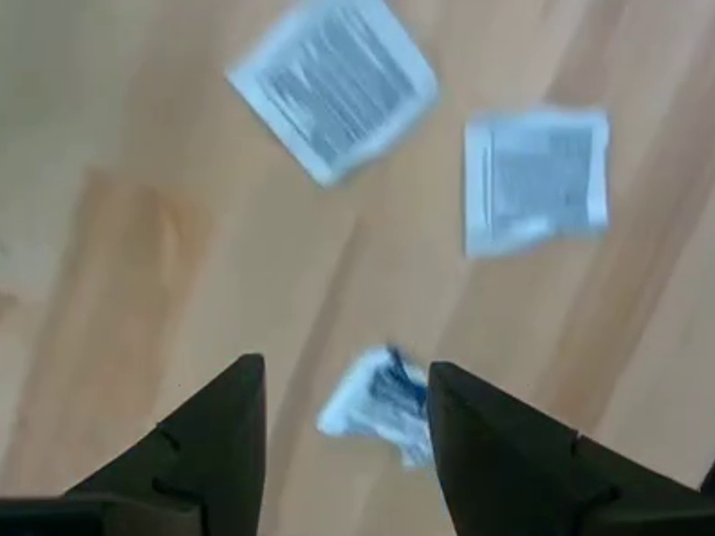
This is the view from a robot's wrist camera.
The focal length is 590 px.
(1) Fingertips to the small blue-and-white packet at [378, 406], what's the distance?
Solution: The separation between the fingertips and the small blue-and-white packet at [378, 406] measures 116 mm.
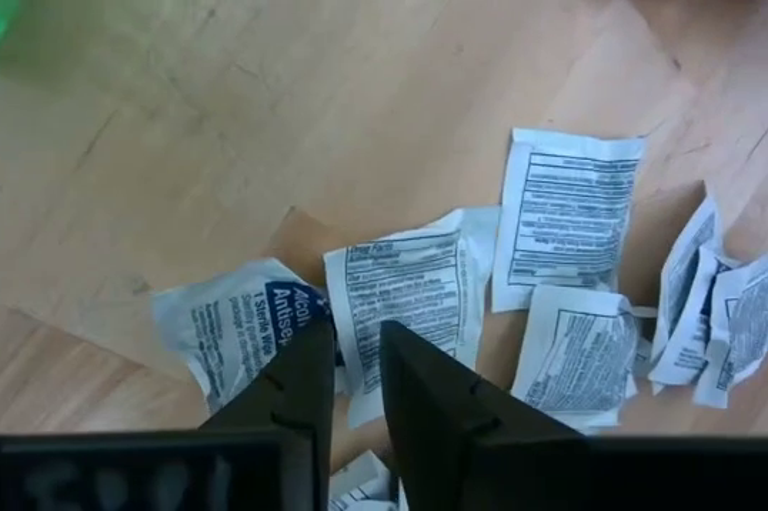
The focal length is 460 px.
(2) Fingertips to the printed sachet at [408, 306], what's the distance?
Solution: The separation between the fingertips and the printed sachet at [408, 306] measures 17 mm.
